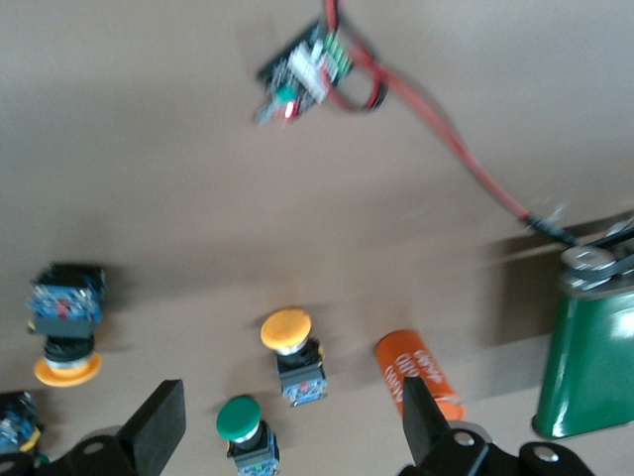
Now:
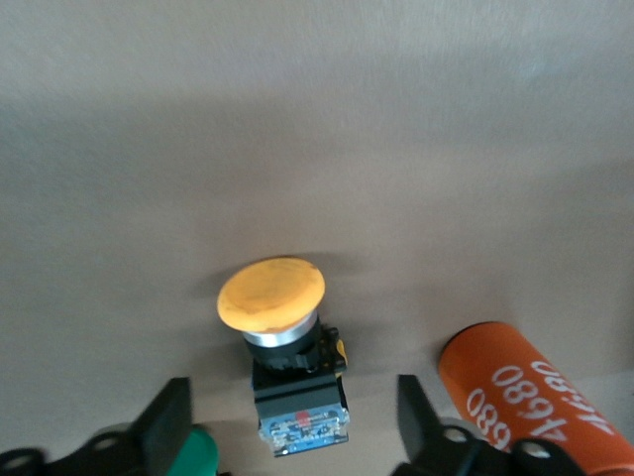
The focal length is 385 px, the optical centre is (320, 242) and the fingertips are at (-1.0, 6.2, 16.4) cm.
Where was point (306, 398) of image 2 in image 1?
[305, 376]
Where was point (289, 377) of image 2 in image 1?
[296, 366]
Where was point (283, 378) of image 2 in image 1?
[293, 367]
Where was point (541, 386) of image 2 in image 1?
[416, 363]
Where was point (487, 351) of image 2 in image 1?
[397, 346]
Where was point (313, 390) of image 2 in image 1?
[308, 372]
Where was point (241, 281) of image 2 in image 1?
[271, 323]
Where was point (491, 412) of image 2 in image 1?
[394, 376]
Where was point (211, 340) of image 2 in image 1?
[254, 350]
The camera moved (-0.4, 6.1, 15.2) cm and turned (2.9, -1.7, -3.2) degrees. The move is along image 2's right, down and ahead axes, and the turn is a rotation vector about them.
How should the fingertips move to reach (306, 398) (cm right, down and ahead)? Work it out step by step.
In image 1: (305, 376)
Lens distortion: small
With the camera's turn undone = (305, 376) rotated by (-2.9, 1.7, 3.2) degrees = (308, 397)
Parallax in x = 308 - 306 = 2 px, too small to triangulate
Depth by eye ≈ 14.7 cm
Right of the camera = (x - centre x) · depth / focal length = (306 - 320) · 14.7 / 385 = -0.5 cm
Down from the camera = (y - centre y) · depth / focal length = (398 - 242) · 14.7 / 385 = 6.0 cm
Offset = (right, down, depth) - fingertips = (-0.5, 6.0, 14.7) - (-1.0, 6.2, 16.4) = (0.5, -0.2, -1.7) cm
Between the fingers? yes
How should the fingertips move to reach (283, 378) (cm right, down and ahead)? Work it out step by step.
In image 1: (293, 367)
Lens distortion: small, but there's too little parallax to triangulate reliably
Depth by eye ≈ 14.6 cm
Right of the camera = (x - centre x) · depth / focal length = (283 - 320) · 14.6 / 385 = -1.4 cm
Down from the camera = (y - centre y) · depth / focal length = (378 - 242) · 14.6 / 385 = 5.2 cm
Offset = (right, down, depth) - fingertips = (-1.4, 5.2, 14.6) - (-1.0, 6.2, 16.4) = (-0.4, -1.0, -1.8) cm
Between the fingers? maybe
